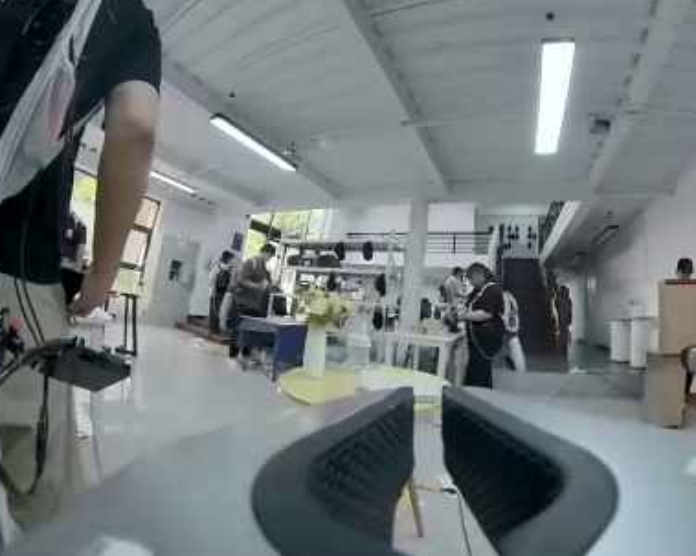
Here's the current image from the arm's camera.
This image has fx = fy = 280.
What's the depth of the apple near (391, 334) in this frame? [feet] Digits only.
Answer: can't see any apple
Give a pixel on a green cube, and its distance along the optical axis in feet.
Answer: not in the image
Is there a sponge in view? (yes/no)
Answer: no
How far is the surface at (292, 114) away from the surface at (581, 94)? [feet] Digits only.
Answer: 9.7
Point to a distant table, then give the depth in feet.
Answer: (338, 384), 2.9 ft
